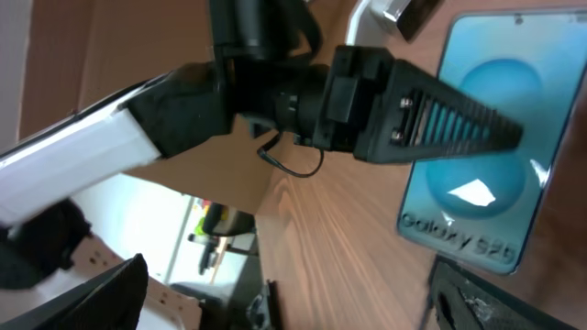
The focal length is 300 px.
- The phone: lateral and vertical shift needed to align the TCP?
- right by 4.9 inches, up by 2.2 inches
- Would the hand remain short of the phone following a 2 inches forward move along its axis? Write 1 for yes and 0 for no.
- 1
